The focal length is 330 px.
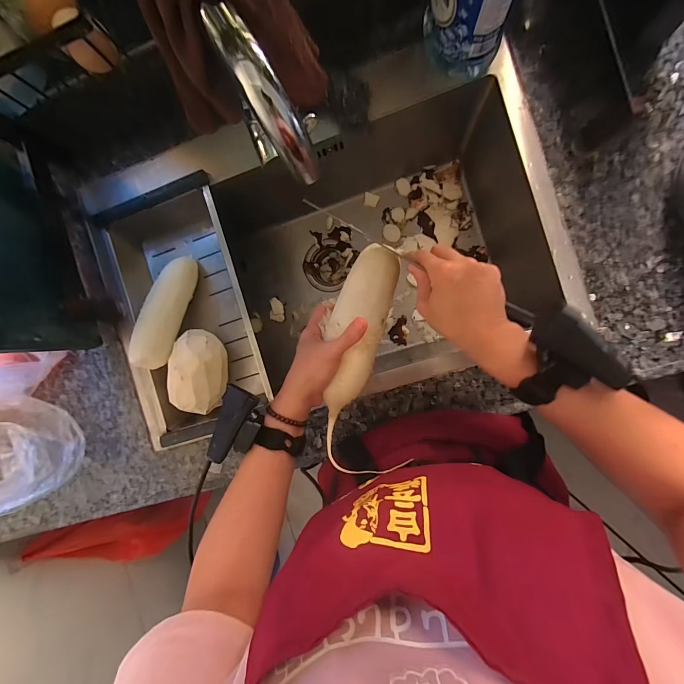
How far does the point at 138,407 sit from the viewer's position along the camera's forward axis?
532mm

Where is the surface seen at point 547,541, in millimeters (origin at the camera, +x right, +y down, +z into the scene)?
(118, 115, 188)

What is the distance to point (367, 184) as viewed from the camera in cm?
68.4

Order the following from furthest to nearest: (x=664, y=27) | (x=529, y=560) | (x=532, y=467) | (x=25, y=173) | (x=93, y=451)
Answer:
(x=93, y=451), (x=25, y=173), (x=664, y=27), (x=532, y=467), (x=529, y=560)

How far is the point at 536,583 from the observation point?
17.2 cm

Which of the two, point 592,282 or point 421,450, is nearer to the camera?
point 421,450

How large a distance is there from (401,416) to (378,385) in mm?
207

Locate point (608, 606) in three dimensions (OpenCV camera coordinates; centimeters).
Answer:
(12.7, 12.6, 15.6)

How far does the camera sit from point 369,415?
477 mm

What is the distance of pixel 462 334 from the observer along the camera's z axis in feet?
1.027

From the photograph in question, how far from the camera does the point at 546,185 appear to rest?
0.434 metres

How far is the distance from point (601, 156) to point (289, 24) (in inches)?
17.02

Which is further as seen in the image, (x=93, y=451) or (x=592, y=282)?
(x=93, y=451)

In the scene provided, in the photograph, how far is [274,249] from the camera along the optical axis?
682 millimetres

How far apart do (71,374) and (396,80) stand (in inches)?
26.74

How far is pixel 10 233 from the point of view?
1.330 ft

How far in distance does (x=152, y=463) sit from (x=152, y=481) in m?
0.029

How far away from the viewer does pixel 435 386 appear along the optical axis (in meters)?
0.464

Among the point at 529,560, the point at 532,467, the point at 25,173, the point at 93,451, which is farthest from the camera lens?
the point at 93,451

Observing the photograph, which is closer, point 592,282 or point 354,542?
point 354,542

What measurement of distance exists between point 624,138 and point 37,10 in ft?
2.071

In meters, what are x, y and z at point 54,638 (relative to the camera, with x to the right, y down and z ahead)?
(-0.670, 0.690, 0.763)

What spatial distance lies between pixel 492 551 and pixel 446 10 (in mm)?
519
